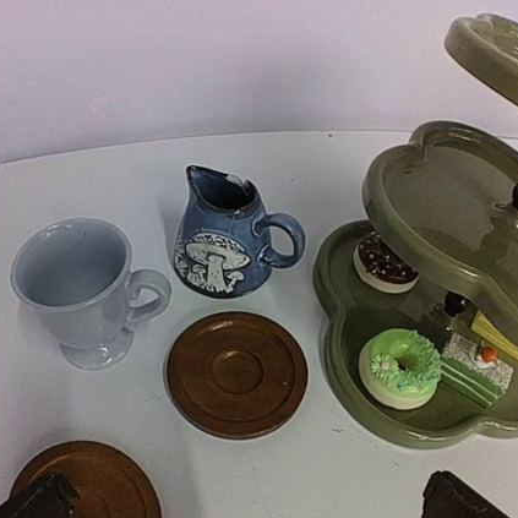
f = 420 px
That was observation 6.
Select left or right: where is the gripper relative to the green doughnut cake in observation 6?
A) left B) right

A) left

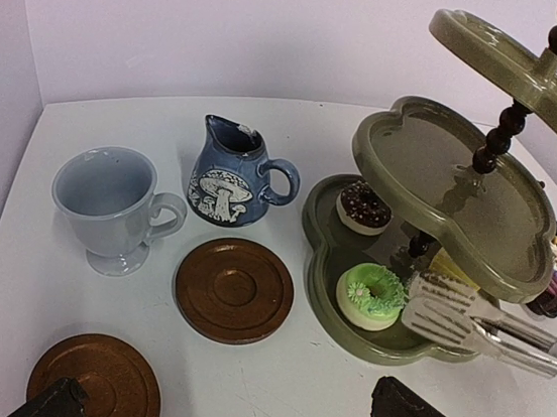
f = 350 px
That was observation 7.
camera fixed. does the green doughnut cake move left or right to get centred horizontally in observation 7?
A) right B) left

B) left

